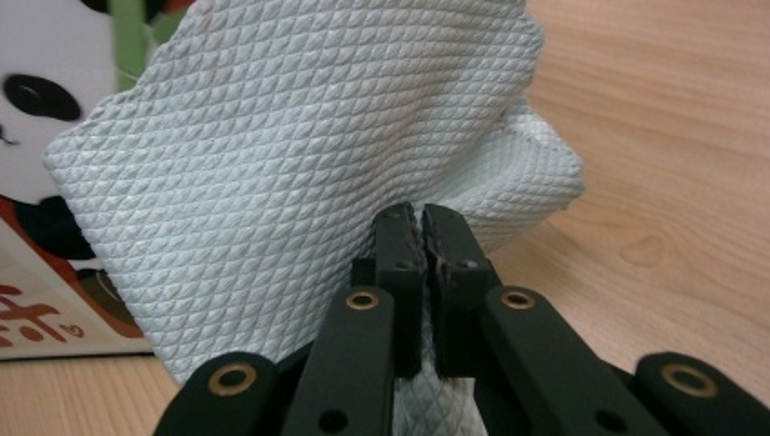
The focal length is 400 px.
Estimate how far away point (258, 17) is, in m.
0.07
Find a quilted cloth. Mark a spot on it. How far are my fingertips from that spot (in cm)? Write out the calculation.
Where the fingertips would meet: at (414, 248), depth ≈ 11.2 cm
Quilted cloth: at (313, 111), depth ≈ 8.1 cm
Ahead = object depth - fingertip depth = 8.1 - 11.2 = -3.1 cm
Right of the fingertips ≈ -2.3 cm
Down from the fingertips ≈ -3.0 cm
Straight-line distance = √(ahead² + right² + down²) = √((-3.1)² + (-2.3)² + (-3.0)²) = 4.9 cm
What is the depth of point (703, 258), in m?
0.14
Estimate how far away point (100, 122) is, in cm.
7.5
